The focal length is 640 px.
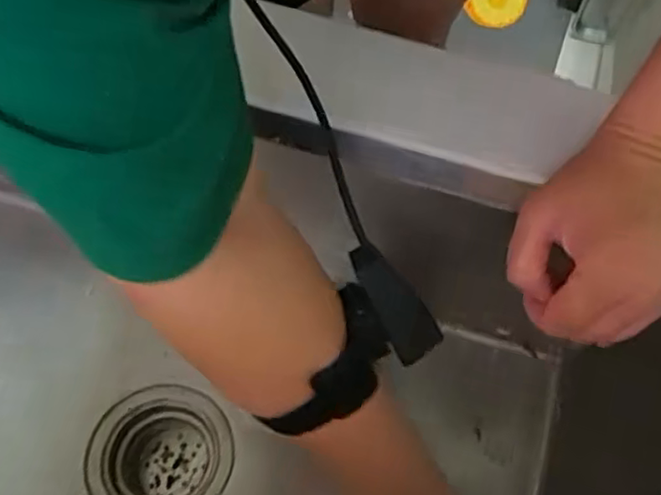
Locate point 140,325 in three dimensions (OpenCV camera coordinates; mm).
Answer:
(-154, 64, 531)

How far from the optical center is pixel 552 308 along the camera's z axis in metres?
0.338

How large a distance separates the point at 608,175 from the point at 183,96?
0.221 m

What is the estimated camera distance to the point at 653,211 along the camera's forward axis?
1.041 feet

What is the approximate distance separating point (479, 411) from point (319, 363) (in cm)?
24.1

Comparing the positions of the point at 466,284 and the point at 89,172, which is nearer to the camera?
the point at 89,172

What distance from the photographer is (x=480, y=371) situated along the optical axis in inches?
20.75

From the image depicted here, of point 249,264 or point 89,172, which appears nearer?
point 89,172

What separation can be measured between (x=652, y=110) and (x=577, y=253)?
81mm

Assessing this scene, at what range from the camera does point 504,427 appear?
508 mm

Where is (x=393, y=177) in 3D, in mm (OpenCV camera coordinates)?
(52, -57, 512)

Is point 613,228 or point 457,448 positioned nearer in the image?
point 613,228

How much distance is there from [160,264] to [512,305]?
32.3 centimetres

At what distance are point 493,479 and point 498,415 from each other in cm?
5.1

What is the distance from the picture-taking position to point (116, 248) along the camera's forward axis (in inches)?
10.49

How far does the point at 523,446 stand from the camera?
1.638ft

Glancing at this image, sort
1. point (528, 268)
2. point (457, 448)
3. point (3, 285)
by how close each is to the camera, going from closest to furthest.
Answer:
point (528, 268), point (457, 448), point (3, 285)

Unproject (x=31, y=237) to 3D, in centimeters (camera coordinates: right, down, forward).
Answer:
(-26.0, -0.8, 57.6)

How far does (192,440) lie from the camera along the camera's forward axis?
0.554m

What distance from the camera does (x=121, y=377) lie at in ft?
1.715

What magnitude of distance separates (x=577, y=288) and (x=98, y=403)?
37.9 centimetres

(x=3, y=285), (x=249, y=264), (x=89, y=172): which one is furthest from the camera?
(x=3, y=285)

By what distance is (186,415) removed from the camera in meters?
0.514
